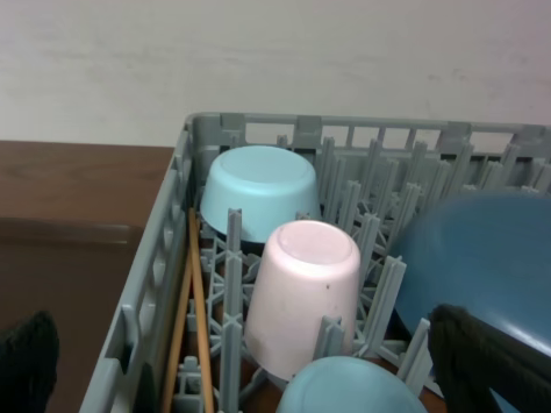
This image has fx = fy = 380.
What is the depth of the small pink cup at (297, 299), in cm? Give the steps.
Real span ≈ 6.2 cm
Edges: (253, 291), (355, 310)
Span in the image = sqrt((355 - 253)^2 + (310 - 291)^2) = 104 px
Depth = focal length * real span / span in the image = 380 * 6.2 / 104 = 22.7 cm
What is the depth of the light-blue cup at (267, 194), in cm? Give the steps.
Real span ≈ 10.1 cm
Edges: (204, 194), (316, 194)
Span in the image = 316 - 204 = 112 px
Depth = focal length * real span / span in the image = 380 * 10.1 / 112 = 34.3 cm
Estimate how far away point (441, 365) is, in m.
0.083
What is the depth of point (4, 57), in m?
0.563
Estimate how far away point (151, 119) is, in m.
0.603
